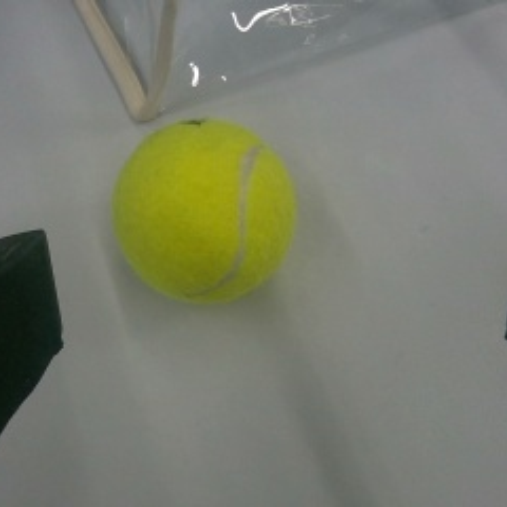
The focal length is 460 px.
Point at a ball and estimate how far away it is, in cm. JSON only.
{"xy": [208, 208], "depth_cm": 14.0}
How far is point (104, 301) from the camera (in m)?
0.190
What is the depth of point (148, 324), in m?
0.187
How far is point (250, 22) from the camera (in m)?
0.257
